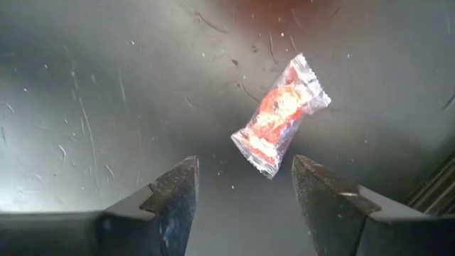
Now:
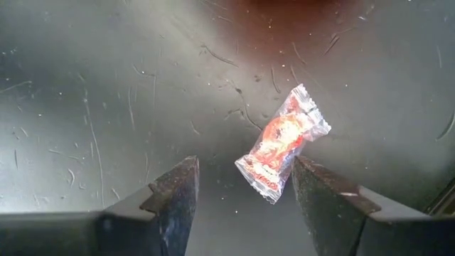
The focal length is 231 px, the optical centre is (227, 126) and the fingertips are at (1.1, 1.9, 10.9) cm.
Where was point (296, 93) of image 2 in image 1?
[295, 63]
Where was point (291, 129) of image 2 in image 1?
[290, 101]
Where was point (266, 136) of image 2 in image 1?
[263, 109]
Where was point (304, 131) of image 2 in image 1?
[303, 103]
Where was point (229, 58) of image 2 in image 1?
[224, 27]
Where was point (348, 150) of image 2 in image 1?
[347, 123]
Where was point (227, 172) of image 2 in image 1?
[223, 146]
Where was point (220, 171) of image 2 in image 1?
[216, 146]
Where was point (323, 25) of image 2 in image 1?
out of view
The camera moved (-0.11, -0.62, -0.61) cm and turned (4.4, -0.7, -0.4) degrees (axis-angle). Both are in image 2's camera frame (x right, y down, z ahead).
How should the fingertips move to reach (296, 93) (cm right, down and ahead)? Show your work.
Match in image 1: (295, 63)
Lens distortion: small
Without the rotation = (295, 63) rotated by (-4.4, 0.7, 0.4) degrees = (297, 82)
Shift in y = 82 - 93 = -11 px
Pixels from centre = 82 - 126 = -44 px
Depth = (focal length * move down - pixels from centre * move ahead) / shift = (231 * (-0.62) - (-44) * (-0.61)) / (-11) = (-143.22 - 26.84) / (-11) = -170.06 / (-11) = 15.5 cm
Right of the camera = (x - centre x) * depth / focal length = (296 - 227) * 15.5 / 231 = 4.6 cm
Down from the camera = (y - centre y) * depth / focal length = (93 - 126) * 15.5 / 231 = -2.2 cm
From the fingertips = (right, down, depth) - fingertips = (4.6, -2.2, 15.5) - (1.1, 1.9, 10.9) = (3.5, -4.1, 4.6) cm
Between the fingers? no
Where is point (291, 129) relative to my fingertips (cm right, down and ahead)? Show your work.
Match in image 1: (290, 101)
Lens distortion: small
Without the rotation = (290, 101) rotated by (-4.4, 0.7, 0.4) degrees = (293, 119)
Shift in y = 119 - 129 = -10 px
Pixels from centre = 119 - 126 = -7 px
Depth = (focal length * move down - pixels from centre * move ahead) / shift = (231 * (-0.62) - (-7) * (-0.61)) / (-10) = (-143.22 - 4.27) / (-10) = -147.49 / (-10) = 14.7 cm
Right of the camera = (x - centre x) * depth / focal length = (291 - 227) * 14.7 / 231 = 4.1 cm
Down from the camera = (y - centre y) * depth / focal length = (129 - 126) * 14.7 / 231 = 0.2 cm
From the fingertips = (right, down, depth) - fingertips = (4.1, 0.2, 14.7) - (1.1, 1.9, 10.9) = (3.0, -1.7, 3.8) cm
Between the fingers? no
